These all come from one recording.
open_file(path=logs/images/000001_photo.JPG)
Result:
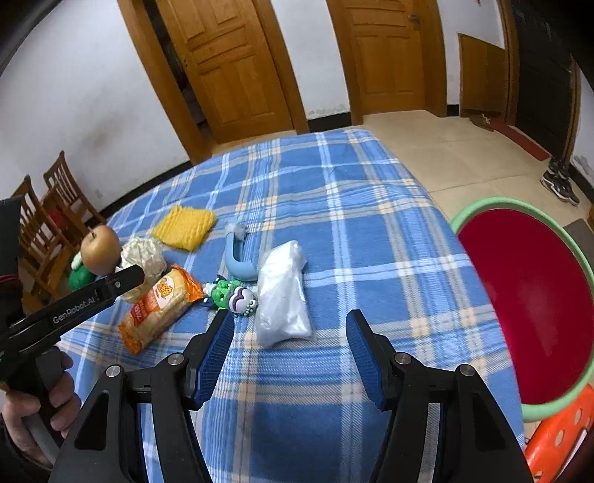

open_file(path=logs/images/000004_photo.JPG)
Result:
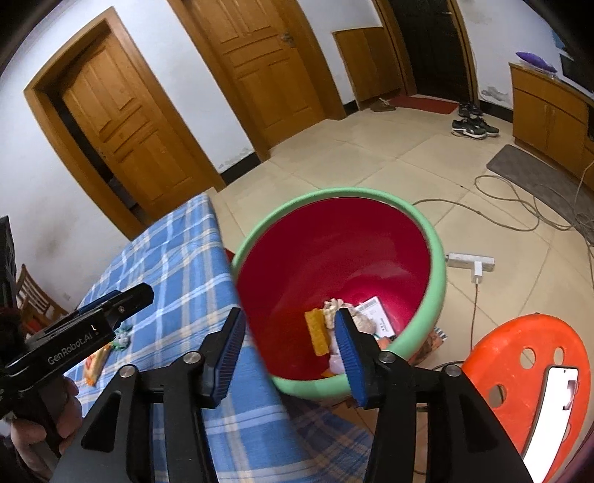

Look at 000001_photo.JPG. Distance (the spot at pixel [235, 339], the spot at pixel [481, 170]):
1540 mm
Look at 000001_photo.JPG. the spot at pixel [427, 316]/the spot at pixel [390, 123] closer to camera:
the spot at pixel [427, 316]
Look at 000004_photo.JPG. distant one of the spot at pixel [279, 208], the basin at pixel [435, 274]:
the spot at pixel [279, 208]
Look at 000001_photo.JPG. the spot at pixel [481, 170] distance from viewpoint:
961 mm
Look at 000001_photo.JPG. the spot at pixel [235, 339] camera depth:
155 mm
